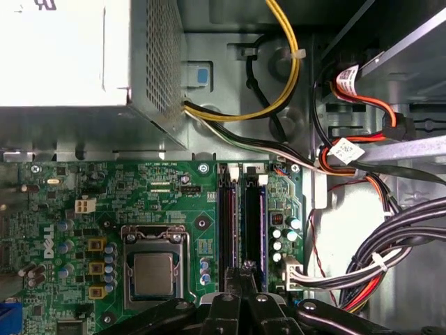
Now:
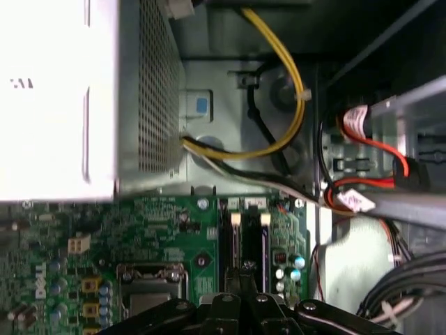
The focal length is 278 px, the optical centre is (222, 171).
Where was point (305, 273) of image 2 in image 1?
[301, 235]
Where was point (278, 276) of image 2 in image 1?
[275, 236]
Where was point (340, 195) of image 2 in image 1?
[332, 148]
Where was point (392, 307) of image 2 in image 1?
[382, 257]
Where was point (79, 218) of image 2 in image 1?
[85, 182]
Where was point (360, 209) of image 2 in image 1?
[350, 159]
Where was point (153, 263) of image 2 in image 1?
[156, 225]
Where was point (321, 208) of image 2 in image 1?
[317, 174]
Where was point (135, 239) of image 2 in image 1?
[139, 202]
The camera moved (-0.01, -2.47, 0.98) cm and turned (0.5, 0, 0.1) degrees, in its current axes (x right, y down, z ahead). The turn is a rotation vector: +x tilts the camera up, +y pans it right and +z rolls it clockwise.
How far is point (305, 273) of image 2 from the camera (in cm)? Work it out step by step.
Match in image 1: (301, 235)
Lens distortion: small
With the camera's turn undone = (301, 235) rotated by (-0.5, 0, -0.1) degrees = (301, 237)
Shift in y = 237 - 273 = -36 px
Pixels from centre = 237 - 171 = 66 px
Depth = (focal length * move down - pixels from centre * move ahead) / shift = (278 * (-2.47) - 66 * 0.98) / (-36) = (-686.66 - 64.68) / (-36) = -751.34 / (-36) = 20.9 cm
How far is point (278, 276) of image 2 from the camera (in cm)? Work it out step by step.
Match in image 1: (275, 236)
Lens distortion: small
With the camera's turn undone = (275, 236) rotated by (-0.5, 0, -0.1) degrees = (275, 238)
Shift in y = 238 - 276 = -38 px
Pixels from centre = 238 - 171 = 67 px
Depth = (focal length * move down - pixels from centre * move ahead) / shift = (278 * (-2.47) - 67 * 0.98) / (-38) = (-686.66 - 65.66) / (-38) = -752.32 / (-38) = 19.8 cm
